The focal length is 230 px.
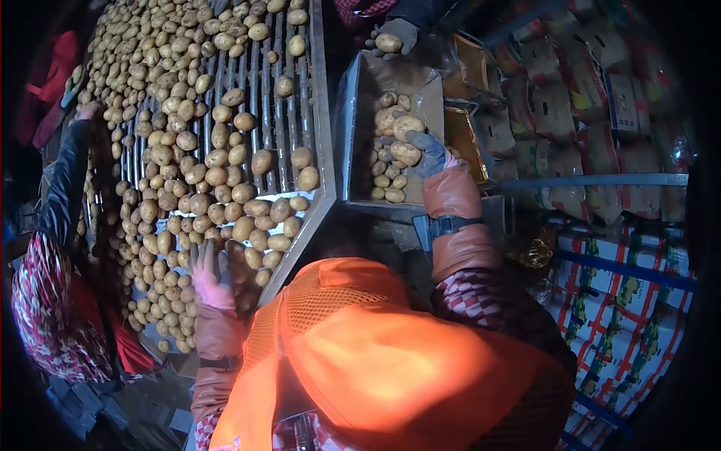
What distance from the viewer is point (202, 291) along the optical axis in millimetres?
366

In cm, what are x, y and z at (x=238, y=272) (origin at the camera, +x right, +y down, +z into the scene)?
(-26.6, 12.6, 48.0)

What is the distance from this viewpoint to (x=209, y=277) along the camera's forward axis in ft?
1.21

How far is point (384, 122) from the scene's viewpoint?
0.41 meters

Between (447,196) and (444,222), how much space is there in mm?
47

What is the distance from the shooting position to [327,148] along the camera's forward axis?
470mm

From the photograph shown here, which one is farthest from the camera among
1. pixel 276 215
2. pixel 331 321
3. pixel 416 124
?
pixel 276 215

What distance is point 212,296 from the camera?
364 millimetres

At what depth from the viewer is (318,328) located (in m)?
0.23

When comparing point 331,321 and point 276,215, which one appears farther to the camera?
point 276,215

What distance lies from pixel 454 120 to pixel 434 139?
0.77m

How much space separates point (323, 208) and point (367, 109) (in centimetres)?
36.1

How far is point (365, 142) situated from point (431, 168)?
0.33 meters

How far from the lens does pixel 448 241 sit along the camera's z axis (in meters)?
0.36

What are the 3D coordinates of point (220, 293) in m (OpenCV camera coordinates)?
(-0.252, 0.145, 0.373)

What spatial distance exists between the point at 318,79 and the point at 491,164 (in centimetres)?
129.8

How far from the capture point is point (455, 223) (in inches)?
14.39

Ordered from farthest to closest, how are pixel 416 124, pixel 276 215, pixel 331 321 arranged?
pixel 276 215 → pixel 416 124 → pixel 331 321

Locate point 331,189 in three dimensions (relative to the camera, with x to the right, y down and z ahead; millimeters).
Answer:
(-45, -60, 481)

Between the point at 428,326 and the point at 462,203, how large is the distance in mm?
249

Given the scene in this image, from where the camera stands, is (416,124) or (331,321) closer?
(331,321)

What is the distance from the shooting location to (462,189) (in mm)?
358
